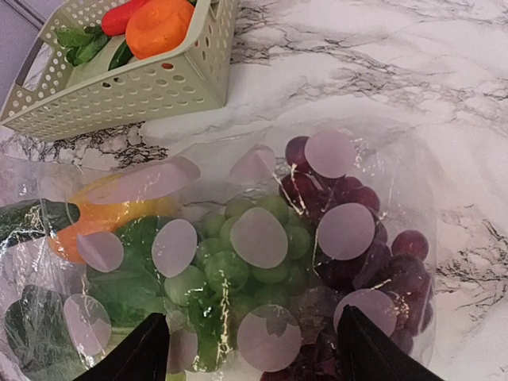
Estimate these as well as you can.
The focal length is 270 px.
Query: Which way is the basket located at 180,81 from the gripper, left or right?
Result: left
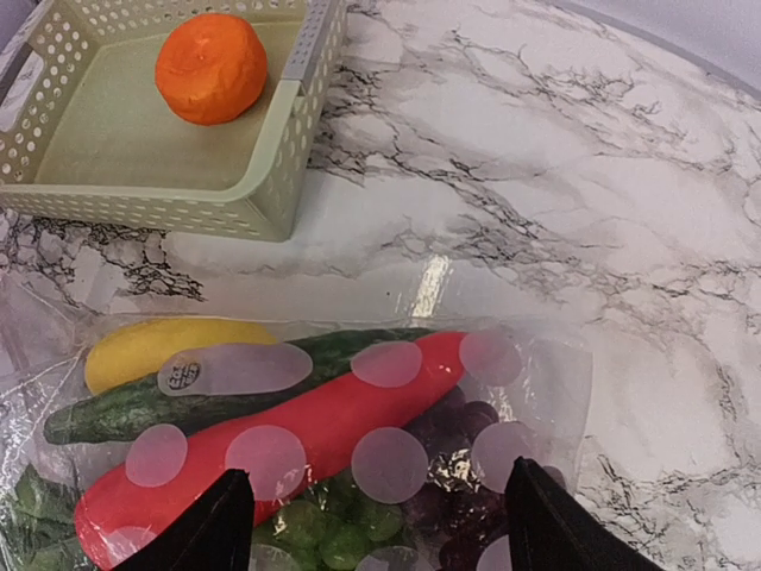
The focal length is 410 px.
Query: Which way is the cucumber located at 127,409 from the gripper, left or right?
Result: left
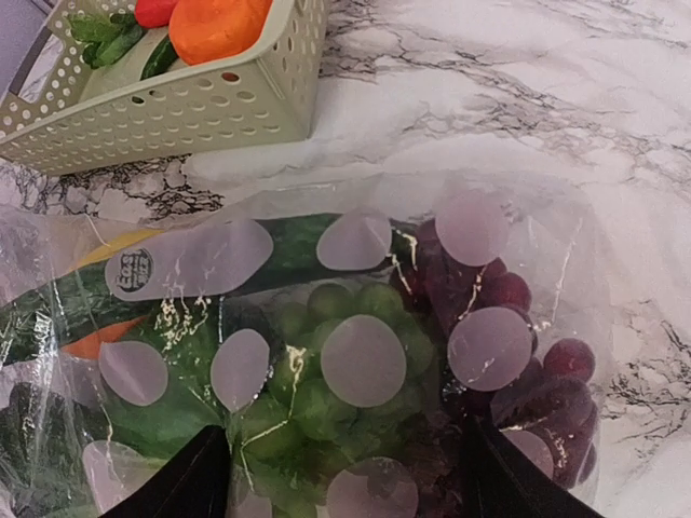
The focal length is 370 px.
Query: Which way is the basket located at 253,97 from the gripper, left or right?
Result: left
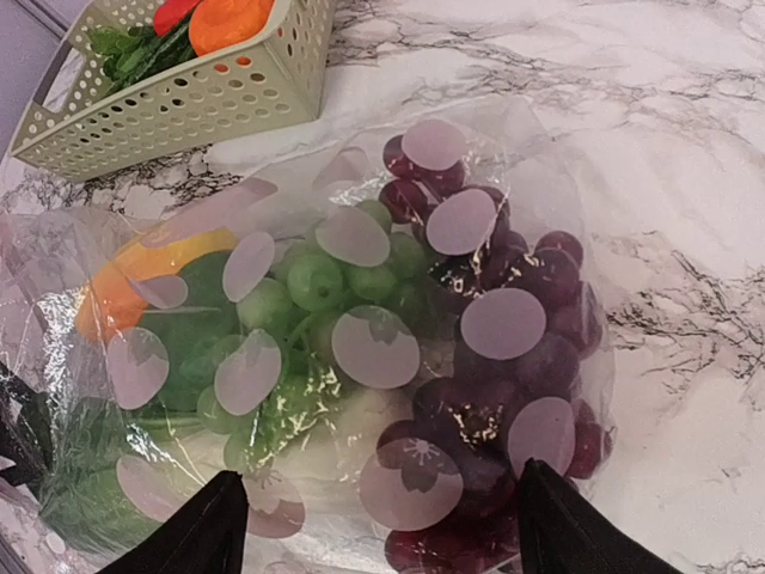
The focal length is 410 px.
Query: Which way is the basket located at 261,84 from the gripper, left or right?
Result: left
